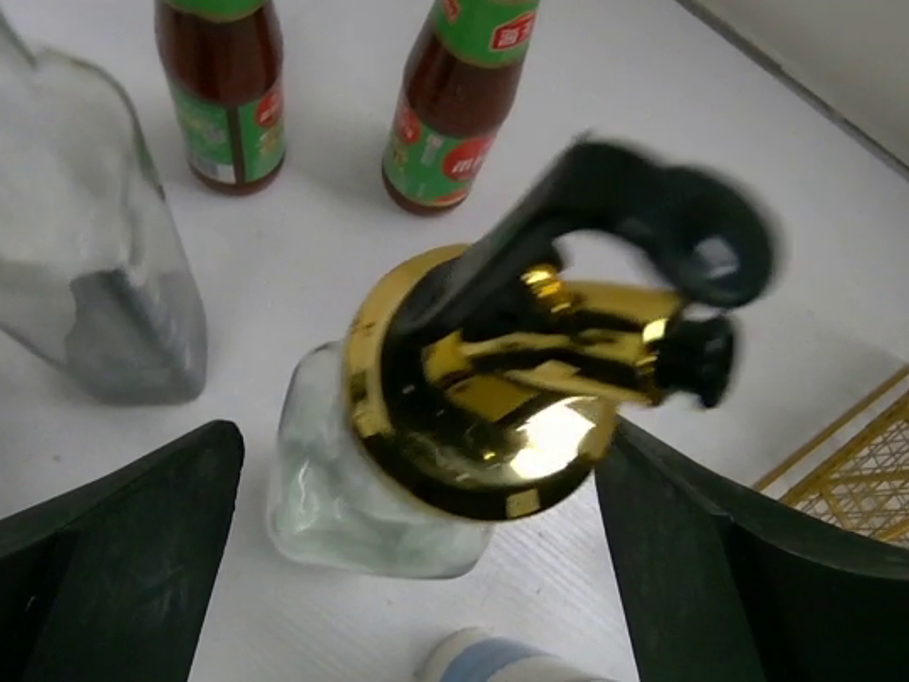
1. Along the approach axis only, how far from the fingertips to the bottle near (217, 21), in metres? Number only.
0.171
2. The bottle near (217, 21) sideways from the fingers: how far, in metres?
0.077 left
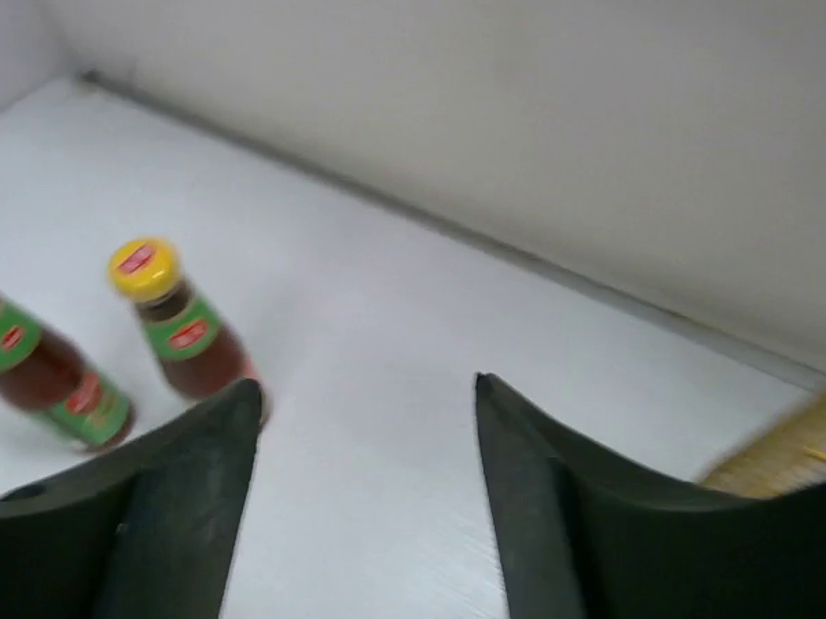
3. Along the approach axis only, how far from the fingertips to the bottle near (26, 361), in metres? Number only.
0.100
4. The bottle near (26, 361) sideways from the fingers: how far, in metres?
0.201 left
